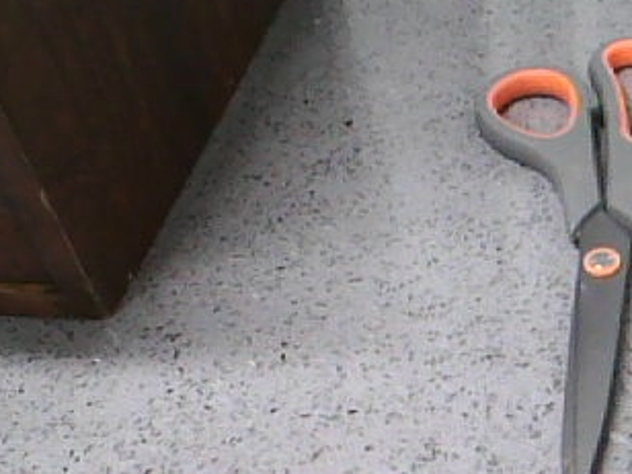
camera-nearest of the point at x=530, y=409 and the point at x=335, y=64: the point at x=530, y=409
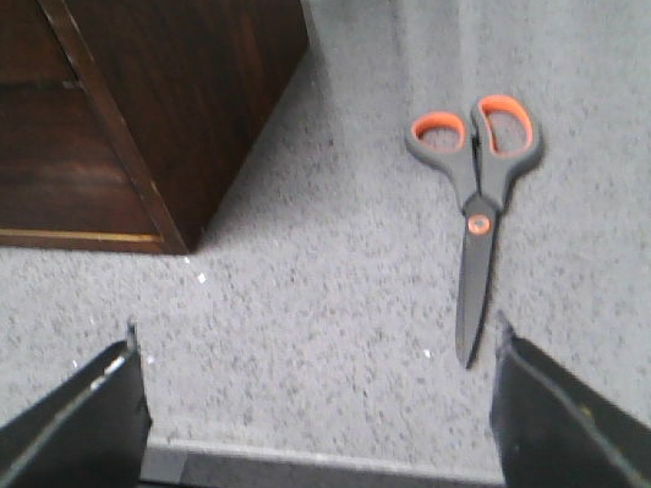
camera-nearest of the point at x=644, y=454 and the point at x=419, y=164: the point at x=644, y=454
